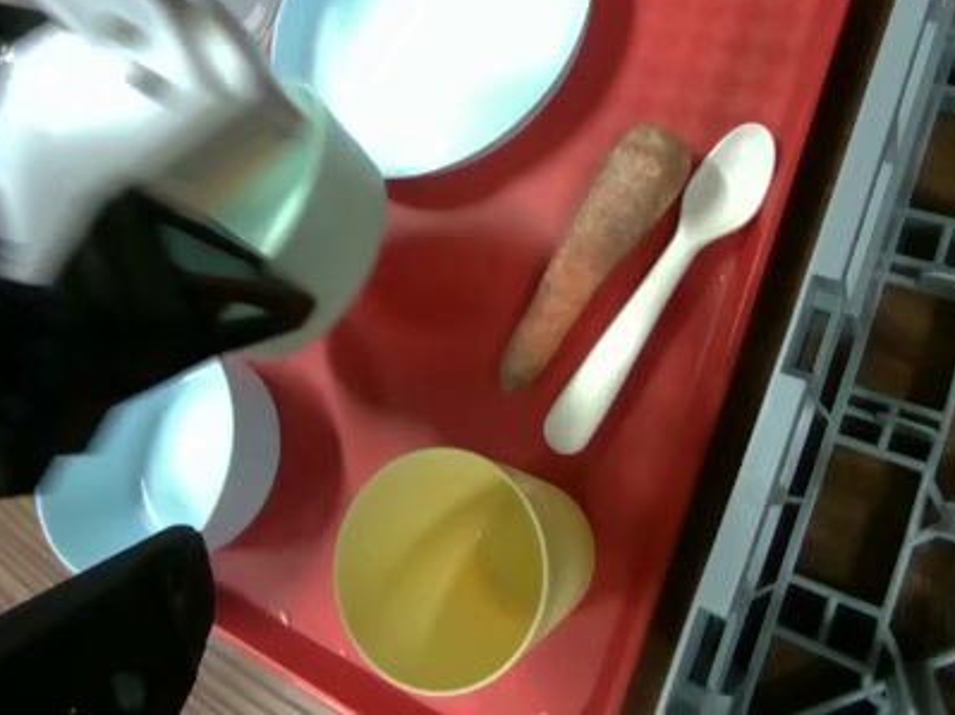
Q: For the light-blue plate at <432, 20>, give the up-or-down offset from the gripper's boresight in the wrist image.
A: Up by 2.7cm.
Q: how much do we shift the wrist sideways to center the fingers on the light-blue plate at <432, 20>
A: Left by 8.2cm.
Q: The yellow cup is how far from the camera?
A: 32.3cm.
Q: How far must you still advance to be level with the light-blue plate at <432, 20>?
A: 36.0cm.
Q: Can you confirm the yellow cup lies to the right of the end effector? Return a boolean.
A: False
